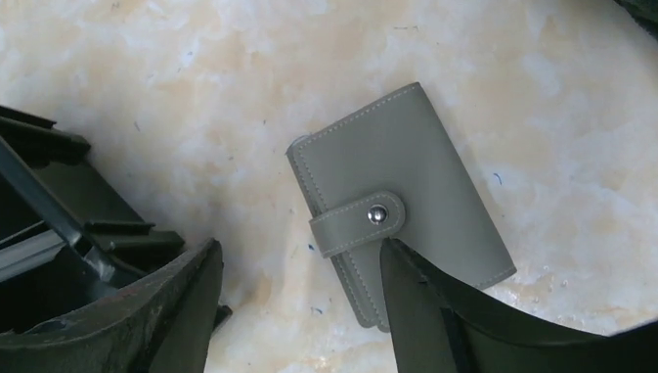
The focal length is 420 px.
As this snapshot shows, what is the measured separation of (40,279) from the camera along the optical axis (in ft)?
0.844

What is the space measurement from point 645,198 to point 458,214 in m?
0.091

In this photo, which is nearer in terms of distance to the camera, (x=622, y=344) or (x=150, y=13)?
(x=622, y=344)

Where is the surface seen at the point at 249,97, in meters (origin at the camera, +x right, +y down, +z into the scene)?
(-0.046, -0.052, 0.246)

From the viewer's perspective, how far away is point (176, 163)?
0.824ft

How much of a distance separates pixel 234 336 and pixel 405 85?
0.551 ft

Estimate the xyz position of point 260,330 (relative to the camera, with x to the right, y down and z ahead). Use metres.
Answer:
(-0.038, 0.080, 0.233)

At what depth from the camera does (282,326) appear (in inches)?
9.11

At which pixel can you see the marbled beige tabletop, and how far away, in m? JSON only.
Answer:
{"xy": [193, 29], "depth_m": 0.257}

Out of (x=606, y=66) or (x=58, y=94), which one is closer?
(x=606, y=66)

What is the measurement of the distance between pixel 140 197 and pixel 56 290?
80mm

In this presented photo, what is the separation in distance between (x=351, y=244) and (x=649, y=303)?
14.2 cm

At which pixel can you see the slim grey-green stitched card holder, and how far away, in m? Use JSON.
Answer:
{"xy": [408, 171], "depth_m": 0.207}

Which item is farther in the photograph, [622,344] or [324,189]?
[324,189]

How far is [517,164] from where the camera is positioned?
21.7 cm

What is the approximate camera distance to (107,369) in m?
0.060

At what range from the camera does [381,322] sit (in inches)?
8.49

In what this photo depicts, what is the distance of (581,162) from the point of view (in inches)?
8.33

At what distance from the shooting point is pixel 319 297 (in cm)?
22.9
